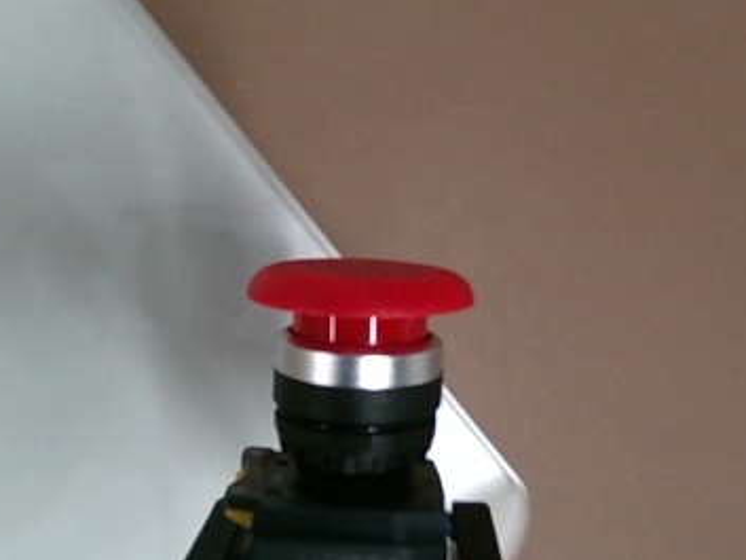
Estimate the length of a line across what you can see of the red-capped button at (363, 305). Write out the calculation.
True span ~ 3.6 cm
Opposite edges: (265, 305), (470, 305)
Span in pixels = 470 - 265 = 205 px
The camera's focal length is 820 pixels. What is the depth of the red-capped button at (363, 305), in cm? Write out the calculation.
Distance = focal length * true span / span in pixels = 820 * 3.6 / 205 = 14.4 cm
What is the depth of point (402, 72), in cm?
39.7
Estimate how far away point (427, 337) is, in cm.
14.7
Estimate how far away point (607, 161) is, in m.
0.413
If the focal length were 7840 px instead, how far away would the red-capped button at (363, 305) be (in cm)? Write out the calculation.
Distance = focal length * true span / span in pixels = 7840 * 3.6 / 205 = 137.7 cm
